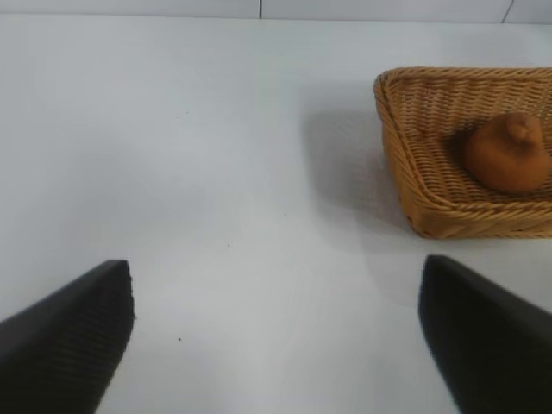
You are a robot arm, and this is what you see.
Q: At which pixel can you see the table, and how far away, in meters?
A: (216, 189), 0.452 m
